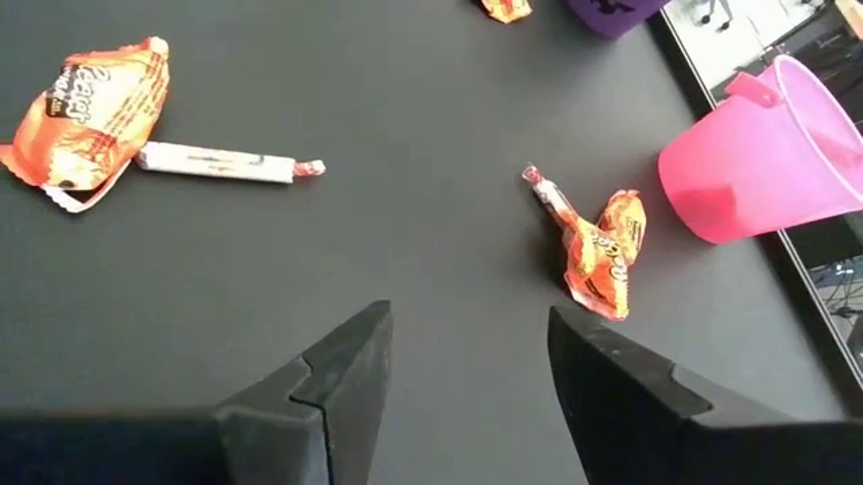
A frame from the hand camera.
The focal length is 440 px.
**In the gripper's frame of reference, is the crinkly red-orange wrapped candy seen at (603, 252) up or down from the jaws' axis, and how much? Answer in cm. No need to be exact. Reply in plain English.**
In the gripper's own frame, the vertical correction needed to align with the crinkly red-orange wrapped candy seen at (603, 252) is 5 centimeters down.

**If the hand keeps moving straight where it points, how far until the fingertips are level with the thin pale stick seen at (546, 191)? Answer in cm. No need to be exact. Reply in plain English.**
Around 20 centimeters forward.

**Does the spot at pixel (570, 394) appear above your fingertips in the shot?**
No.

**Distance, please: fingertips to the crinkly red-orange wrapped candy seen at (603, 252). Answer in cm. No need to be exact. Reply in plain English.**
Roughly 20 centimeters.

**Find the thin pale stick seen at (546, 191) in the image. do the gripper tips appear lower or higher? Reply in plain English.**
In the image, the gripper tips appear lower than the thin pale stick seen at (546, 191).

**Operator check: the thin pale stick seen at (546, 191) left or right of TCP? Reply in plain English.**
For the thin pale stick seen at (546, 191), it's right.

